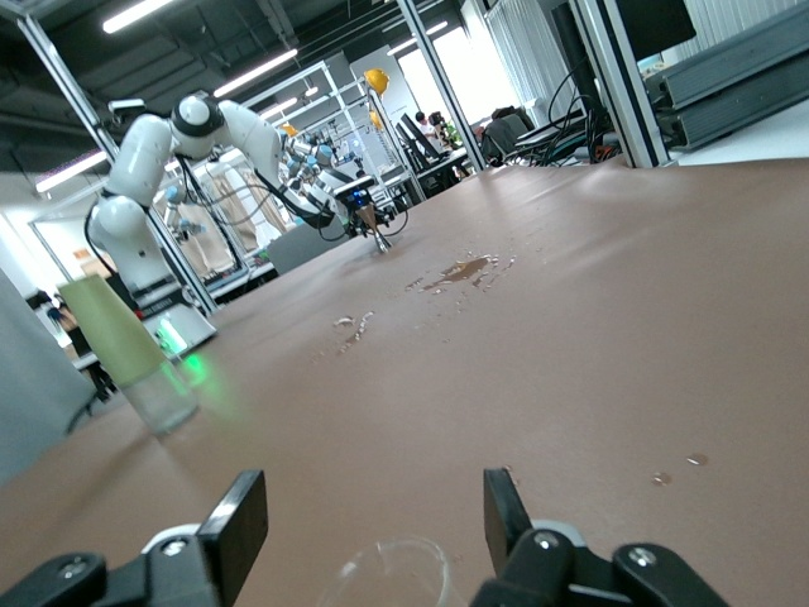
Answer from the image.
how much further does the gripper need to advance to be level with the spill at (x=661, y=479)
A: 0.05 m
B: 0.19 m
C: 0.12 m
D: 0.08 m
A
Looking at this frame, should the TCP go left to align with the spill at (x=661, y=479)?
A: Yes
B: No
B
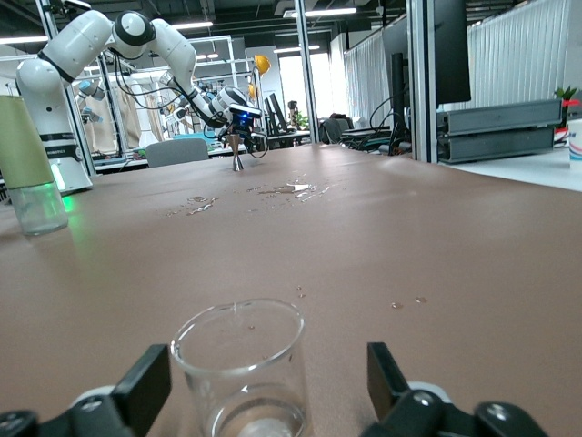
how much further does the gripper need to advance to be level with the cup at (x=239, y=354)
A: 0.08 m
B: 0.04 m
B
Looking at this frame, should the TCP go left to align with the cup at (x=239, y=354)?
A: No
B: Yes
B
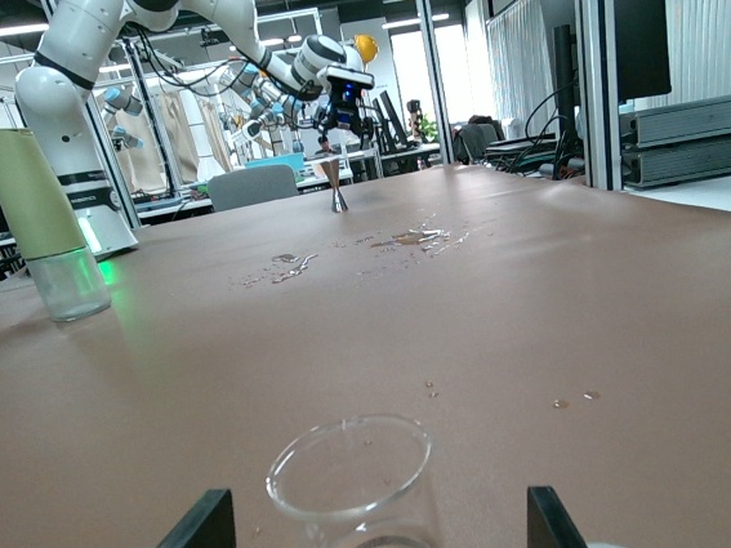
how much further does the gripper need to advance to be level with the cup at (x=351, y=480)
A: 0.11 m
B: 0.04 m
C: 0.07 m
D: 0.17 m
C
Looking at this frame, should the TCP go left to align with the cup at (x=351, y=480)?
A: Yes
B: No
A
